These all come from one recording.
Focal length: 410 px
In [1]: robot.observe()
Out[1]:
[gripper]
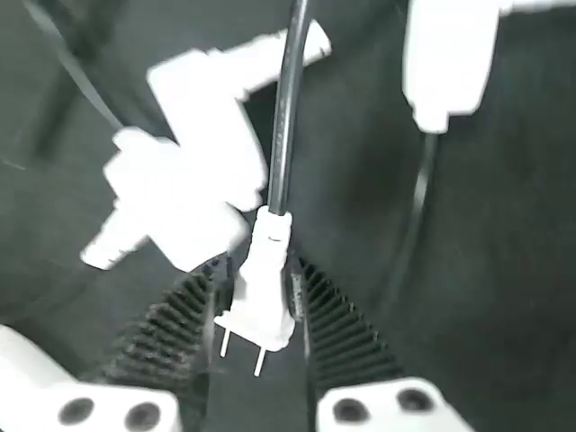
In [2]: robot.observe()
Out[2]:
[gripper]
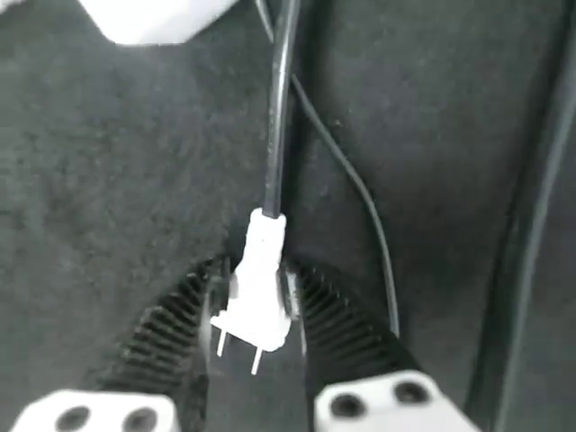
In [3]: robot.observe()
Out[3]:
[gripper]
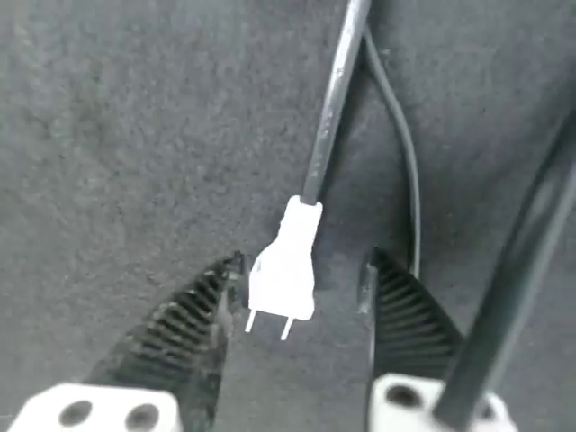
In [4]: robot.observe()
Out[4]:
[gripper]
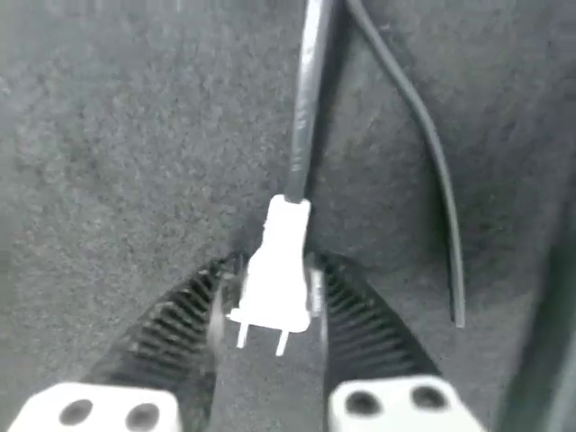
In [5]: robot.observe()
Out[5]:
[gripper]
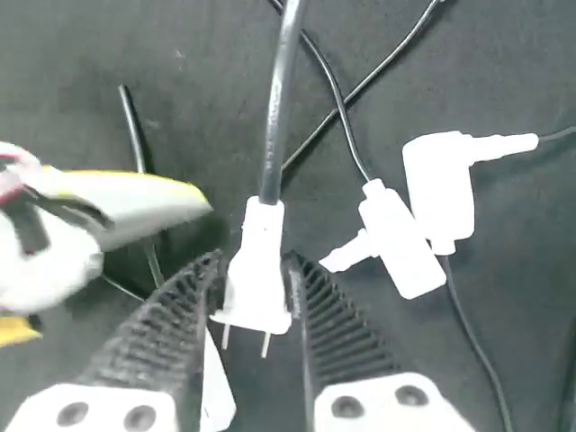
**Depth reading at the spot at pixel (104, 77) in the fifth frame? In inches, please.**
9.2

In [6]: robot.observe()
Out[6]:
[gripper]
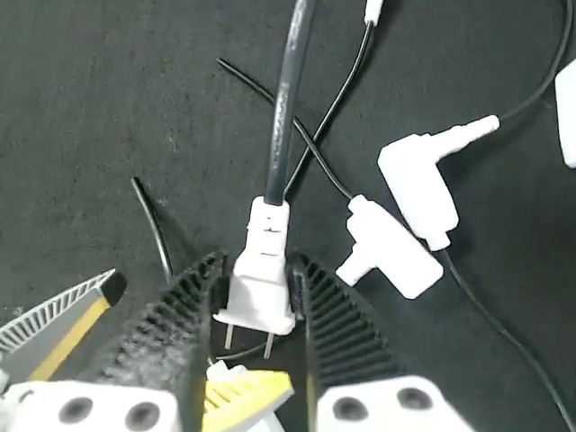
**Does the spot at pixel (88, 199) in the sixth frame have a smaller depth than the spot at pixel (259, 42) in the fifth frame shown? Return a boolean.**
false

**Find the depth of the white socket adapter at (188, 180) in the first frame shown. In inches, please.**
5.9

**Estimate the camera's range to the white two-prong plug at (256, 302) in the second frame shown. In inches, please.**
4.7

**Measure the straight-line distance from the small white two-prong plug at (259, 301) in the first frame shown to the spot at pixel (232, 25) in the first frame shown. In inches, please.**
4.1

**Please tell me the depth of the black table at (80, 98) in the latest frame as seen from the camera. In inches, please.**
11.4

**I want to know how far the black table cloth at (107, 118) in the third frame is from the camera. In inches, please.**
4.4

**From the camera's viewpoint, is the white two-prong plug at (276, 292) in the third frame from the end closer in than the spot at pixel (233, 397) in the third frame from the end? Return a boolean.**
true

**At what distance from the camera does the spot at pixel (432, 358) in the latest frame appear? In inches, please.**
8.4

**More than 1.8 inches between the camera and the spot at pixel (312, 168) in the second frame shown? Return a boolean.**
true

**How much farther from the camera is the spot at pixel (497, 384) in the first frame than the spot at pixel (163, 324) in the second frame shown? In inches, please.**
3.8

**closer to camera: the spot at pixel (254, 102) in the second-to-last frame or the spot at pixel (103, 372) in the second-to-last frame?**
spot at pixel (103, 372) in the second-to-last frame

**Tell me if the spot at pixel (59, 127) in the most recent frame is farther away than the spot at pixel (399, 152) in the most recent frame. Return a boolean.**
true

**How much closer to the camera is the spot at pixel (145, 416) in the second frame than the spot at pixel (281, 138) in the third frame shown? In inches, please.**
1.5

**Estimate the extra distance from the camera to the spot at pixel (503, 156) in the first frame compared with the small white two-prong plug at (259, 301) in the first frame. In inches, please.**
1.5

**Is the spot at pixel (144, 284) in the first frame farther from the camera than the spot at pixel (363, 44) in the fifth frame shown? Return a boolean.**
false

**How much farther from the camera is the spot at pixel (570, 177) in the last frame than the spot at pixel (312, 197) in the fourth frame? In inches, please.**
3.8

